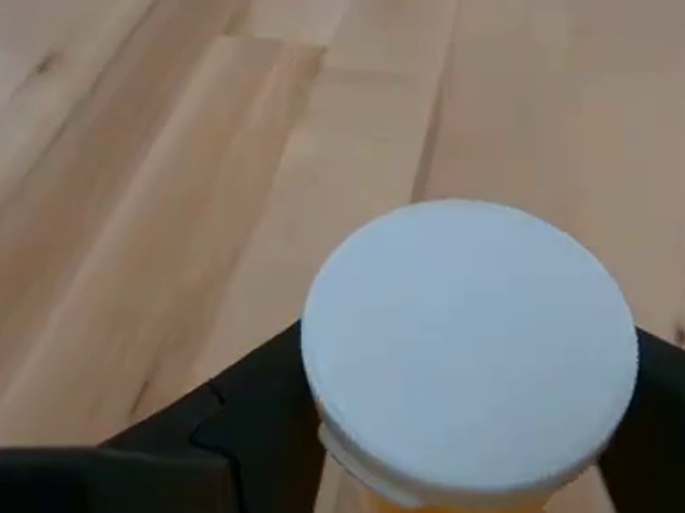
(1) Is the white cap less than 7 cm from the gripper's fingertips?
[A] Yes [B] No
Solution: [A] Yes
